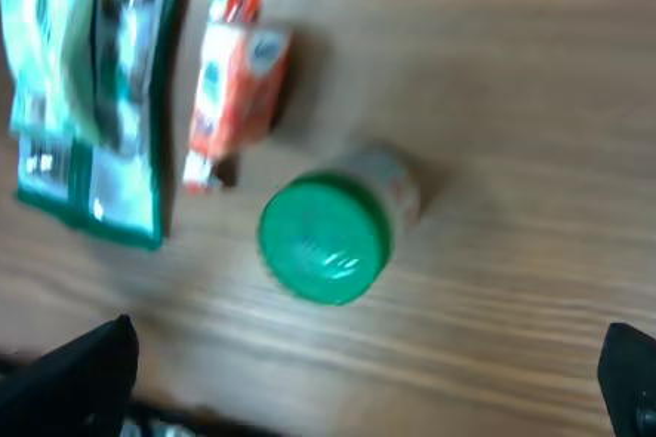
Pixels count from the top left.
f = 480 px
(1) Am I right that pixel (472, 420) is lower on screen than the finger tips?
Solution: Yes.
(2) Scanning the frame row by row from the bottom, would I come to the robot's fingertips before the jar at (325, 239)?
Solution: Yes.
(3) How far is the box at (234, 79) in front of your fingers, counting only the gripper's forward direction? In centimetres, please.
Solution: The gripper's remaining advance to be level with the box at (234, 79) is 18.1 centimetres.
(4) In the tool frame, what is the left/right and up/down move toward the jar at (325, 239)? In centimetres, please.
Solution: In the gripper's own frame, pointing the fingers straight at the jar at (325, 239) calls for a shift of 2.1 centimetres left and 5.4 centimetres down.
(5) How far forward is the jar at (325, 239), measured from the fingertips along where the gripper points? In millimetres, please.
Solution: Only counting the approach direction, the jar at (325, 239) is forward of the fingertip plane by 123 millimetres.
